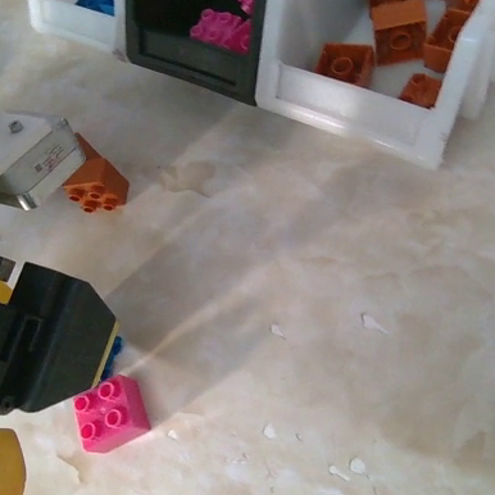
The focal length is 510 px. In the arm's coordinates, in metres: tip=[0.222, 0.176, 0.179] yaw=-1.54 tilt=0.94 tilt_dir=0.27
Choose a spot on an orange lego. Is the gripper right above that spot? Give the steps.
Orange lego: pixel (96, 185)
Going straight down, the gripper lands at: (370, 486)
Gap right in the picture ~ -0.154 m
Gap up in the picture ~ 0.183 m
Picture right, in the arm's axes = (cos(yaw), sin(yaw)) = (cos(-1.54), sin(-1.54)) = (0.031, -1.000)
Picture up, in the arm's axes = (-sin(yaw), cos(yaw)) = (1.000, 0.031)
Move = gap right * picture right + gap up * picture up = -0.154 * (0.031, -1.000) + 0.183 * (1.000, 0.031) = (0.178, 0.160) m
Target = tip + move = (0.222, 0.176) + (0.178, 0.160) = (0.400, 0.336) m
Length of the move = sqrt(0.178**2 + 0.160**2) = 0.239 m
Lined up (within 0.02 m)? 0.239 >= 0.02, so no
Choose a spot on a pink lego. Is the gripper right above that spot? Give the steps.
Pink lego: pixel (113, 413)
Going straight down, the gripper lands at: (370, 486)
Gap right in the picture ~ -0.129 m
Gap up in the picture ~ 0.037 m
Picture right, in the arm's axes = (cos(yaw), sin(yaw)) = (cos(-1.54), sin(-1.54)) = (0.031, -1.000)
Picture up, in the arm's axes = (-sin(yaw), cos(yaw)) = (1.000, 0.031)
Move = gap right * picture right + gap up * picture up = -0.129 * (0.031, -1.000) + 0.037 * (1.000, 0.031) = (0.033, 0.130) m
Target = tip + move = (0.222, 0.176) + (0.033, 0.130) = (0.255, 0.306) m
Length of the move = sqrt(0.033**2 + 0.130**2) = 0.134 m
Lined up (within 0.02 m)? 0.134 >= 0.02, so no
